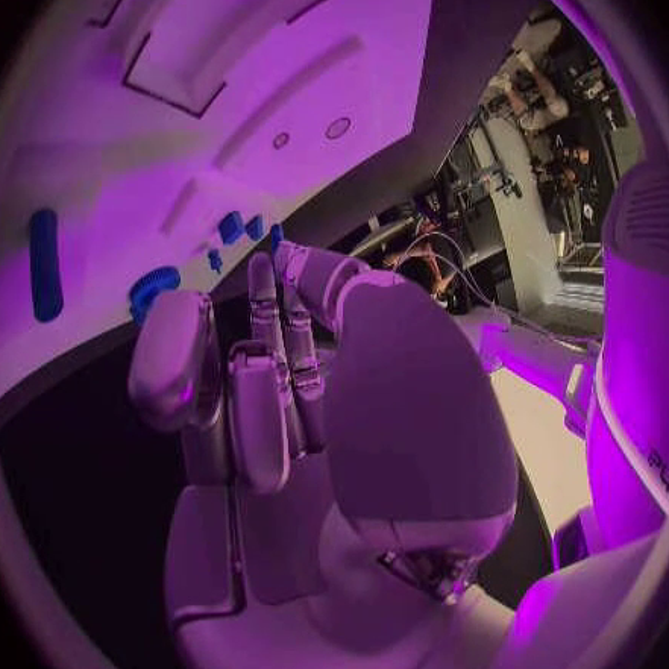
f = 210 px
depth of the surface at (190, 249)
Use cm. 17.4
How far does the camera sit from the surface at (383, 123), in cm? 15.8
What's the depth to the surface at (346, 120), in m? 0.132
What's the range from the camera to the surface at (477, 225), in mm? 1094
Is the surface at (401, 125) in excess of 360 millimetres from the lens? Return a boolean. false
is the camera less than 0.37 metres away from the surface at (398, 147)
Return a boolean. true
